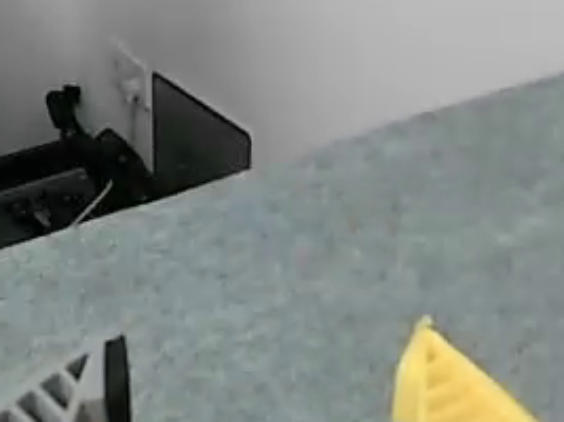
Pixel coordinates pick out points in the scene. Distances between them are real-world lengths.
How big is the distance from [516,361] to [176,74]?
1149 millimetres

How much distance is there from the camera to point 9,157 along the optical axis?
1.833m

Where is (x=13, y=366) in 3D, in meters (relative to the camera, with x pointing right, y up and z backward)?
(-0.129, -0.075, -0.453)

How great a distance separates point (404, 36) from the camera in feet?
3.549

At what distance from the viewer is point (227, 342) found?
0.476 meters

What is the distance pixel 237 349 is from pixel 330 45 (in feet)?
2.557

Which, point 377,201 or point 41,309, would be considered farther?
point 377,201

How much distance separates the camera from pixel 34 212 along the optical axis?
1751 mm

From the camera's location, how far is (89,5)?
1739 millimetres

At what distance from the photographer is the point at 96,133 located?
184.4 centimetres

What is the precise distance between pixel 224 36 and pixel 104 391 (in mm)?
1306

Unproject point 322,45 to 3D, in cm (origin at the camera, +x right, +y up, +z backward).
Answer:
(4.9, 20.7, -121.0)

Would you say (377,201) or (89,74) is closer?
(377,201)

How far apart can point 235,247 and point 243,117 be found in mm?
888

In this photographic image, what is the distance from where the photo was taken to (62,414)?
110 mm

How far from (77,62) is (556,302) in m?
1.478

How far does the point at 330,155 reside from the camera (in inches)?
24.47

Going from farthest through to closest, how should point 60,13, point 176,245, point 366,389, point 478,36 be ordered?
point 60,13, point 478,36, point 176,245, point 366,389

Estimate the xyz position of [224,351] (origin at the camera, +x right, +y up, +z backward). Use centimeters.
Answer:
(-2.8, -6.9, -47.0)

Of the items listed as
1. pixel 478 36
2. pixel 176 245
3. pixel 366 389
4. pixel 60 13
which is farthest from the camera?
pixel 60 13

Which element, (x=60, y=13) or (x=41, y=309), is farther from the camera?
(x=60, y=13)

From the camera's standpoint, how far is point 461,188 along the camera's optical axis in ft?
1.960

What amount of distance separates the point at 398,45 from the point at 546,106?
43.0 centimetres
